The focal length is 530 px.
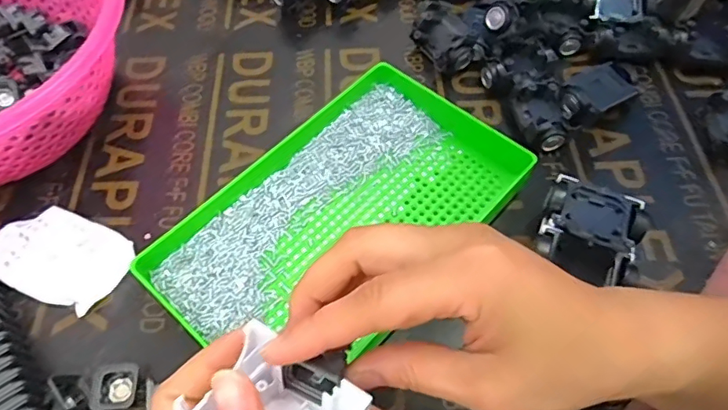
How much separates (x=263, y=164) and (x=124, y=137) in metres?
0.13

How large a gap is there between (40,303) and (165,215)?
0.328 feet

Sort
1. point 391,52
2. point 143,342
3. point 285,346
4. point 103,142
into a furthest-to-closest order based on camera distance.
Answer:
1. point 391,52
2. point 103,142
3. point 143,342
4. point 285,346

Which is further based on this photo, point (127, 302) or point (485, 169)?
point (485, 169)

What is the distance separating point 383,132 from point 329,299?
0.22 metres

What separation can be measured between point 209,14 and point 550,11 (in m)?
0.32

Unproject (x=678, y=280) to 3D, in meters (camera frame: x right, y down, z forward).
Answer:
(0.217, 0.052, 0.365)

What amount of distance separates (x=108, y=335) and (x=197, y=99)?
0.687 ft

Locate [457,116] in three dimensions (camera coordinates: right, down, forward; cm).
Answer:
(7.1, -6.6, 39.8)

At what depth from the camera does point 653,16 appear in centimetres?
46.5

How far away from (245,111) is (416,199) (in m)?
0.17

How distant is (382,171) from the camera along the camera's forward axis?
1.301 feet

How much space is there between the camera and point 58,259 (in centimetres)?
36.8

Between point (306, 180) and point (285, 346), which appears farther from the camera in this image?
point (306, 180)

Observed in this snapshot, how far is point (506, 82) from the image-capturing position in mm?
432

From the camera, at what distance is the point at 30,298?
1.177 feet

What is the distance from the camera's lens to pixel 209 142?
433 mm

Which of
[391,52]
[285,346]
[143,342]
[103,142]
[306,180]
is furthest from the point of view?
[391,52]

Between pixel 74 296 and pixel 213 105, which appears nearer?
pixel 74 296

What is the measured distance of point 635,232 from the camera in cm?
33.4

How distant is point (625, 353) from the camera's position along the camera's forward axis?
0.19 m

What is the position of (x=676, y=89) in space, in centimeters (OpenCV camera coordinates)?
(26.8, -9.9, 45.3)

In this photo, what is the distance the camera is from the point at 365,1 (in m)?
0.53
